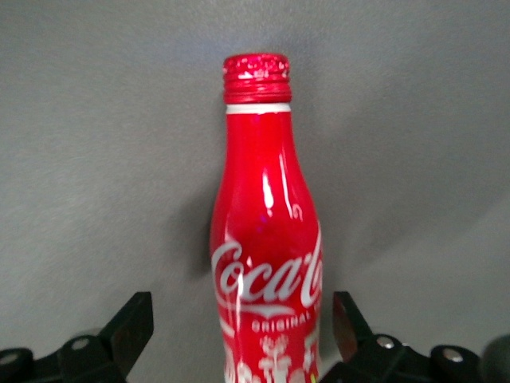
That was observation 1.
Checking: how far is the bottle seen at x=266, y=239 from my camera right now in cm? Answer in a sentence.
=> In this image, the depth of the bottle seen at x=266, y=239 is roughly 12.7 cm.
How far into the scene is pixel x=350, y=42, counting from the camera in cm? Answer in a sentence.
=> Pixel x=350, y=42 lies at roughly 15.3 cm from the camera.
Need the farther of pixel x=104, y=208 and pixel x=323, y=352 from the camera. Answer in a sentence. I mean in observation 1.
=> Between pixel x=104, y=208 and pixel x=323, y=352, the more distant from the lens is pixel x=323, y=352.
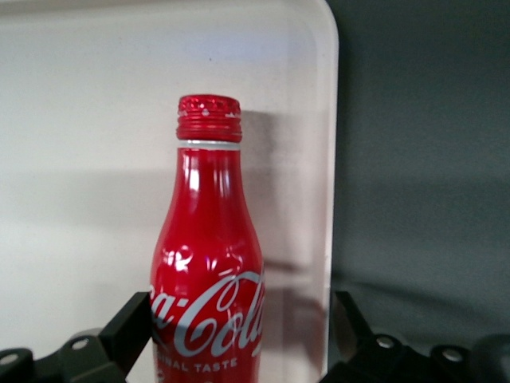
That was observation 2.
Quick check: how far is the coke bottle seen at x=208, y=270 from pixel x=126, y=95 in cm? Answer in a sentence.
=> The distance separating the coke bottle seen at x=208, y=270 and pixel x=126, y=95 is roughly 12.4 cm.
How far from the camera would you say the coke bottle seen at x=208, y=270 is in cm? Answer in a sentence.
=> The image puts the coke bottle seen at x=208, y=270 at a depth of 12.1 cm.
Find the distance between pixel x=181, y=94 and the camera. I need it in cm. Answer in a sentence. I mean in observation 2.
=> The z-distance from the camera to pixel x=181, y=94 is 17.8 cm.
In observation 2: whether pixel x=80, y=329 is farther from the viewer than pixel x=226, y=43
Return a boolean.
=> True
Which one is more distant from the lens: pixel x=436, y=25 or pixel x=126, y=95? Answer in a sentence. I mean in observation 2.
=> Of pixel x=436, y=25 and pixel x=126, y=95, the one sitting further away is pixel x=126, y=95.
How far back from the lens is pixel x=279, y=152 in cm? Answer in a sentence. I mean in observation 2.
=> Measured from the camera, pixel x=279, y=152 is 17.2 cm away.
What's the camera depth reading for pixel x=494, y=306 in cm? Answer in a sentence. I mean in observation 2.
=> The camera is separated from pixel x=494, y=306 by 16.2 cm.
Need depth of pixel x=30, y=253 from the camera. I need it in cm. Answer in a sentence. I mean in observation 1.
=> Pixel x=30, y=253 sits 16.4 cm from the camera.
